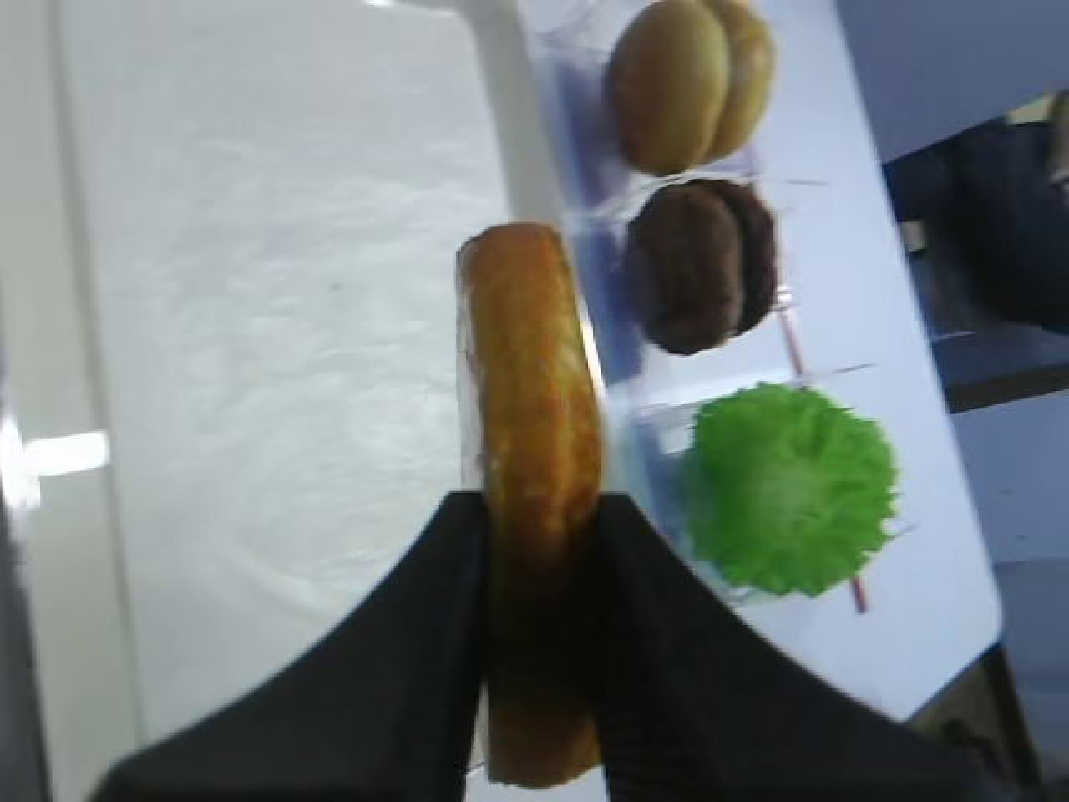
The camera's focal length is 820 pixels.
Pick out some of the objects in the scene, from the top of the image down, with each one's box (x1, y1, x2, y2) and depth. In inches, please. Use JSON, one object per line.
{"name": "tan potato", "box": [606, 0, 732, 175], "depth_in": 17.2}
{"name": "clear plastic organizer", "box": [519, 0, 867, 603], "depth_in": 18.5}
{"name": "tan potato", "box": [703, 0, 777, 160], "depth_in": 17.1}
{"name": "brown cookie", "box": [686, 180, 778, 334], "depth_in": 16.4}
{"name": "brown cookie", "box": [623, 185, 743, 356], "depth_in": 16.8}
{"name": "green spiky ball", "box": [683, 384, 897, 596], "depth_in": 16.6}

